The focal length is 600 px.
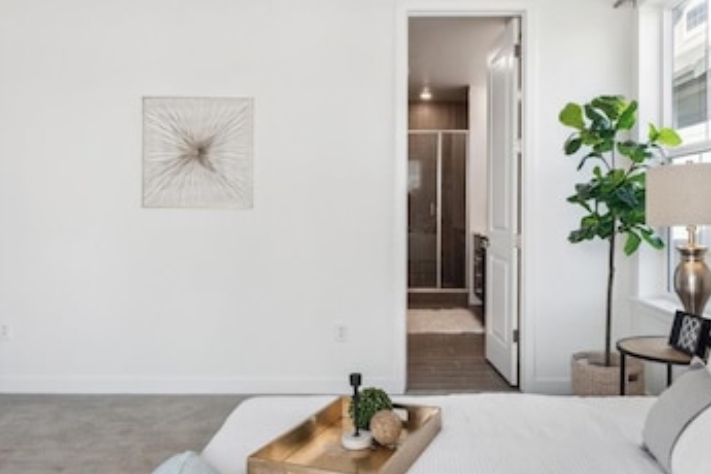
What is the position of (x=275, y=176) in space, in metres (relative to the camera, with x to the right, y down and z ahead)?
(-0.48, -0.38, 3.68)

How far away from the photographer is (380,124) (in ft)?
11.8

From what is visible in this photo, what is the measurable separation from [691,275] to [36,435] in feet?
10.2

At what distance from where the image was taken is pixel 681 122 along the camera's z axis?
308 centimetres

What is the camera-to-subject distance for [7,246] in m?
3.80

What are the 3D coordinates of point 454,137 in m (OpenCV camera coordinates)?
(1.25, -1.26, 7.33)

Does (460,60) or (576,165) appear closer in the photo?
(576,165)

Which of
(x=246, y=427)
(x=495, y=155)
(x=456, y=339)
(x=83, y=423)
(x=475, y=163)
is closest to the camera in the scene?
(x=246, y=427)

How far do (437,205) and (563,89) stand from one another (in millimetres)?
3879

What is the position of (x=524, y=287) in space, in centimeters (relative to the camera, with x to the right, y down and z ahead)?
(103, 30, 357)

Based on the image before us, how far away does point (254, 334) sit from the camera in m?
3.74

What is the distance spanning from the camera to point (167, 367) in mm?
3774

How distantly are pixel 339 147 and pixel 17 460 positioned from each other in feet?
7.33

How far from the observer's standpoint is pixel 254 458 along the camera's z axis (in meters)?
1.34

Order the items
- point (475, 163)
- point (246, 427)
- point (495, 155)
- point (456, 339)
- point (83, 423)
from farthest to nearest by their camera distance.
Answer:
point (475, 163)
point (456, 339)
point (495, 155)
point (83, 423)
point (246, 427)

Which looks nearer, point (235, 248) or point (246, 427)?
point (246, 427)

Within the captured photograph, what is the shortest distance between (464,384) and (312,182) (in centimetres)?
159

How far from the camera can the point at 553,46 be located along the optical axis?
346 centimetres

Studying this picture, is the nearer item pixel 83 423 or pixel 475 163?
pixel 83 423

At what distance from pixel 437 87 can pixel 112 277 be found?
14.8ft

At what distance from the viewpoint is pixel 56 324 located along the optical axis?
12.5 feet

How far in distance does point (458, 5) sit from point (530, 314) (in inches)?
75.1

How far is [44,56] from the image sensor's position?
147 inches
